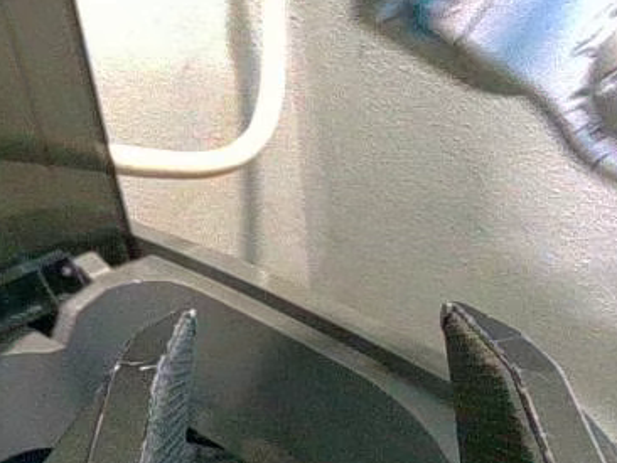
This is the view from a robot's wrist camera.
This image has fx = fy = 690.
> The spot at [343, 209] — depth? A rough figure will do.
76 centimetres
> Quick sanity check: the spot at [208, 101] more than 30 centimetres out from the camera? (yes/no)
yes
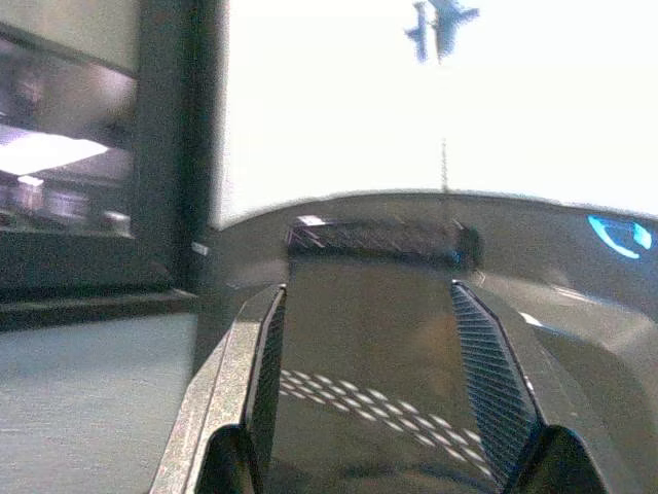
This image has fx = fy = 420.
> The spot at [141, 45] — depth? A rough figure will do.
56 centimetres
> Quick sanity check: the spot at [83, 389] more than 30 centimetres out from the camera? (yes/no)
yes
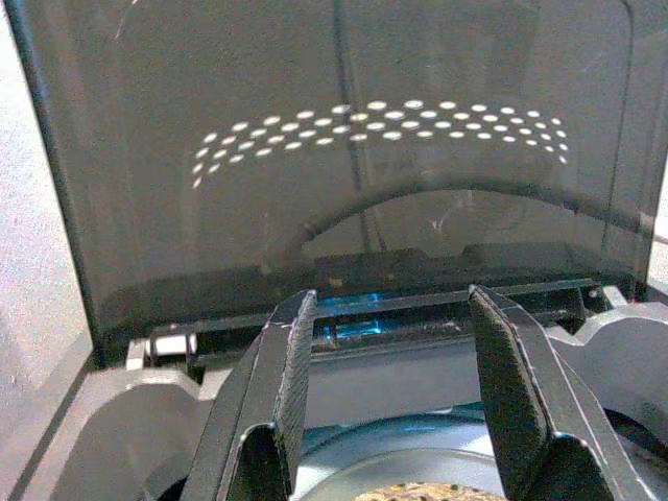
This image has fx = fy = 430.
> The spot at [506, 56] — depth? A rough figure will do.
29 centimetres
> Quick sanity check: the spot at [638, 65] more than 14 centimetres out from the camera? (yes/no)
yes
